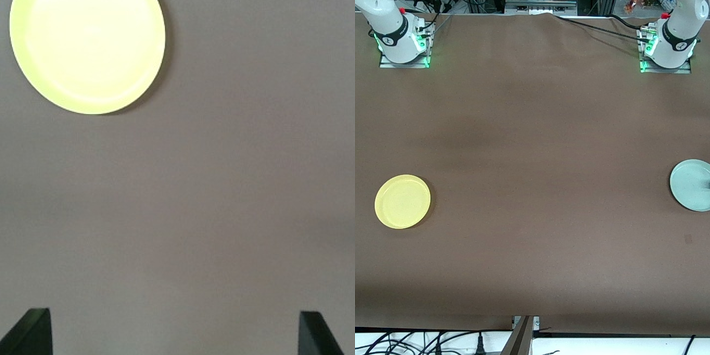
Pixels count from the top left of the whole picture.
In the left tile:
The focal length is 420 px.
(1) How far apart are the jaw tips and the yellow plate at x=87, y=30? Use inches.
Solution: 16.6
